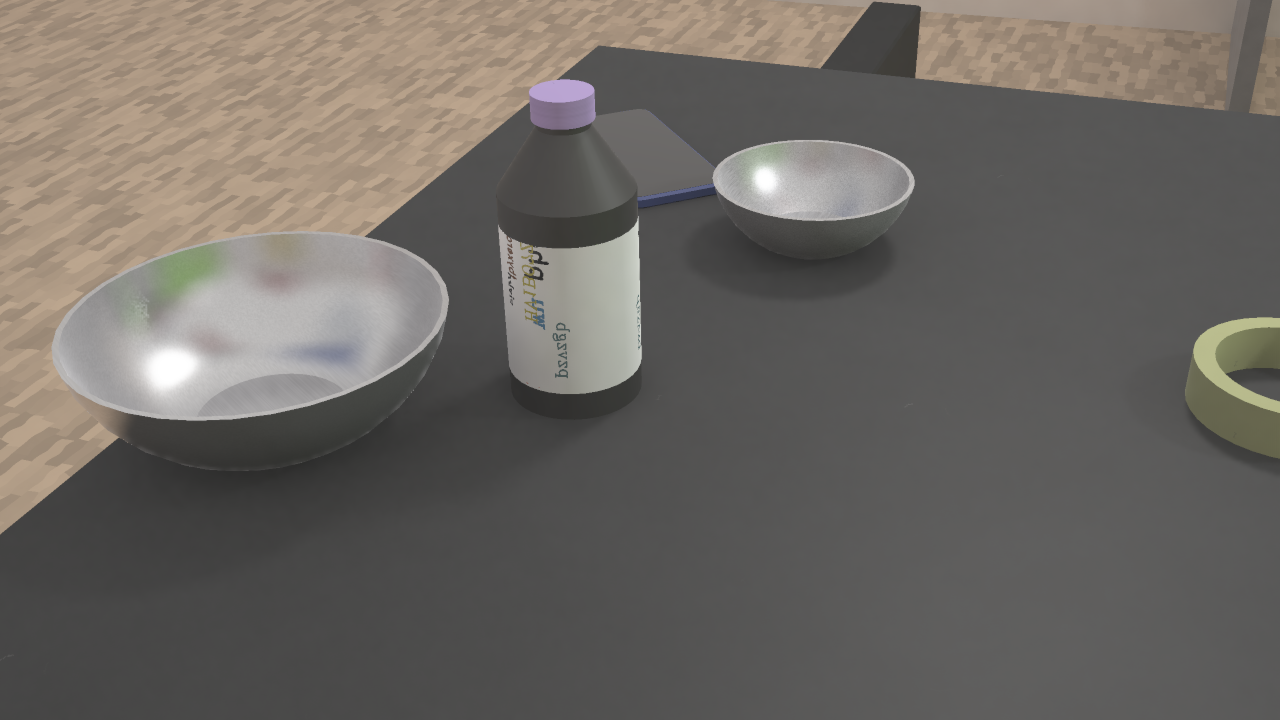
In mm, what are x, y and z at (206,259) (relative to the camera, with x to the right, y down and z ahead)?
(-228, -53, 751)

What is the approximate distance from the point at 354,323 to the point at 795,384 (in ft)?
0.765

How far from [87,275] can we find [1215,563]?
1981mm

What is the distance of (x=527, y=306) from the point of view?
68.2 centimetres

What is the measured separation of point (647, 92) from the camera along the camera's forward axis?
3.613 feet

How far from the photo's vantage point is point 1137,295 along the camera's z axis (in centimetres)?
80.5

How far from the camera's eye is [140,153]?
2.657m

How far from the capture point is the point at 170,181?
2542mm

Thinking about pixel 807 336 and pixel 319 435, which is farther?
pixel 807 336

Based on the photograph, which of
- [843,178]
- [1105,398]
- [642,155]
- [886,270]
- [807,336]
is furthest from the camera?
[642,155]

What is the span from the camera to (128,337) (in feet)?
2.359

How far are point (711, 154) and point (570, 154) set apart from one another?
13.93 inches

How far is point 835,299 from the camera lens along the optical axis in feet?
2.653

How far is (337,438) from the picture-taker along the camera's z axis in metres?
0.642

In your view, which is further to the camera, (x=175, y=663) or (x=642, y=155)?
(x=642, y=155)

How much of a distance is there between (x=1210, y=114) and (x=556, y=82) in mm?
590

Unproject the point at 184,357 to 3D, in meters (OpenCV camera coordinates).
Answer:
(-0.235, -0.001, 0.736)
